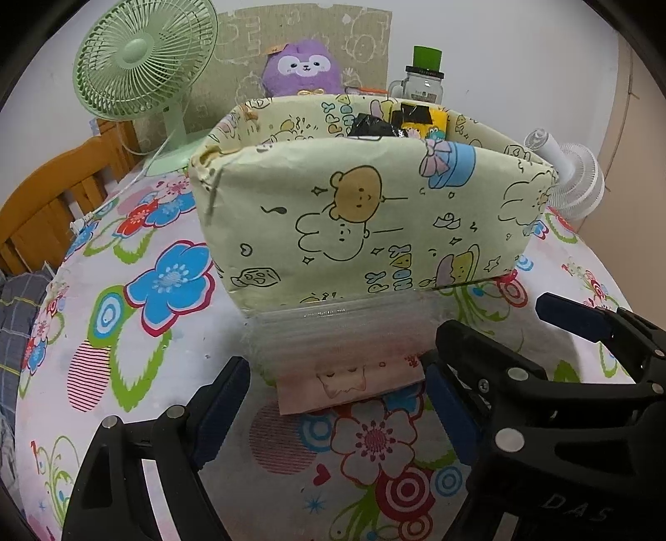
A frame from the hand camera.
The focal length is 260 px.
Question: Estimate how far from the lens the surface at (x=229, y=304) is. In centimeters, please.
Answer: Roughly 15.4 centimeters

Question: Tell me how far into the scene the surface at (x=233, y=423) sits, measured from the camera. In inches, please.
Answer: Roughly 4.3 inches

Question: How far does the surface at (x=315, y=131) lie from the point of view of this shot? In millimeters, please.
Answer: Roughly 191 millimeters

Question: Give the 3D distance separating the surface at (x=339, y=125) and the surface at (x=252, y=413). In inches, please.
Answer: Roughly 8.9 inches

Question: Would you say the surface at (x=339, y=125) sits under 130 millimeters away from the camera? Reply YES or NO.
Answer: NO

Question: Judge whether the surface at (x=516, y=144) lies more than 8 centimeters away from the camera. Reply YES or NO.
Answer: YES

